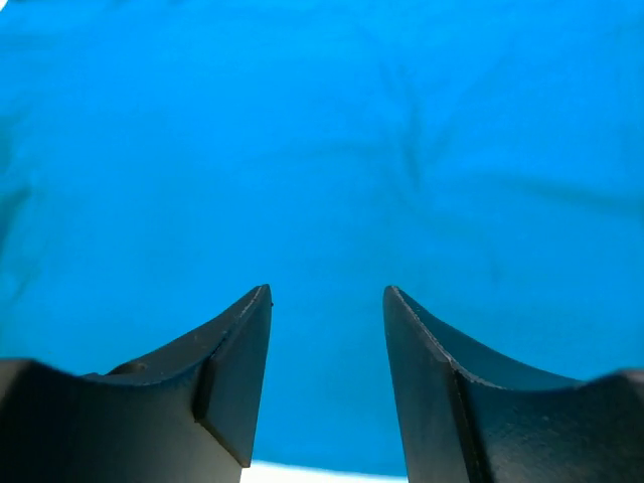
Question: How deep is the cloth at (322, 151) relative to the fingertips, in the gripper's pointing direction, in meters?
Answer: 0.167 meters

